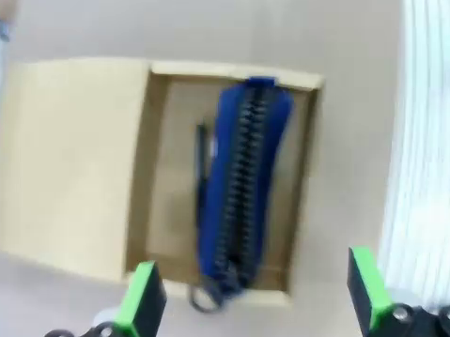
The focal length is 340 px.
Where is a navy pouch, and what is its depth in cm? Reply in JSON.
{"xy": [243, 181], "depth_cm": 31.1}
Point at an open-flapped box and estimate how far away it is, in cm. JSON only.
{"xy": [69, 171], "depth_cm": 33.7}
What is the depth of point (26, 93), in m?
0.343
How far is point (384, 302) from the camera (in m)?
0.100
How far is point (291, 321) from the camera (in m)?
0.421
